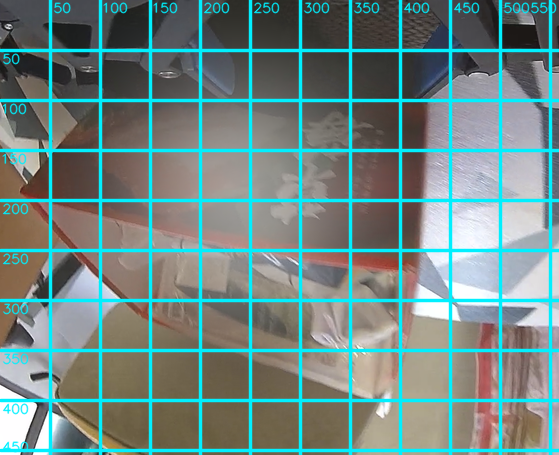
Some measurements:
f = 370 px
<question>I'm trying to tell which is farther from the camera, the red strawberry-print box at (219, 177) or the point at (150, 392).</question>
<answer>The point at (150, 392)</answer>
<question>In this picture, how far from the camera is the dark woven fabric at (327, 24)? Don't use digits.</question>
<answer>Nineteen centimetres</answer>
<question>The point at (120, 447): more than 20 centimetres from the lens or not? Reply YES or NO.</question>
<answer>YES</answer>
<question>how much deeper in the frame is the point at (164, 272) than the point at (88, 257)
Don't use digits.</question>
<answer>Six centimetres</answer>
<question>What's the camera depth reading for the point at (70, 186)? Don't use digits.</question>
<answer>Twenty-four centimetres</answer>
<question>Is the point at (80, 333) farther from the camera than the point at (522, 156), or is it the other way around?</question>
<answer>The point at (80, 333)</answer>
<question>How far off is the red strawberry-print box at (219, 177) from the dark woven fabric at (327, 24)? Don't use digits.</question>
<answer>Eleven centimetres</answer>
